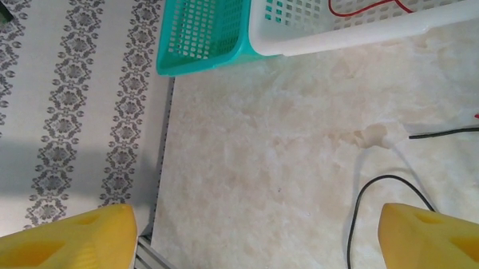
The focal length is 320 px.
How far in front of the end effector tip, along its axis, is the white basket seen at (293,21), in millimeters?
327 mm
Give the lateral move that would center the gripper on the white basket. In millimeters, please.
48 mm right
